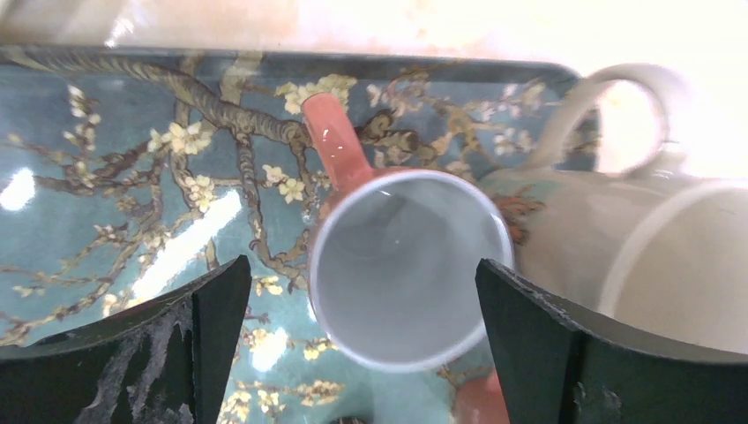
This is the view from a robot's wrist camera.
Input: What is the depth gap between the gripper fingertips and the tray seen at column 106, row 203, along the approach direction only, in inches?
Output: 2.5
Input: Do I correct left or right to get aligned with the tray seen at column 106, row 203?
Output: left
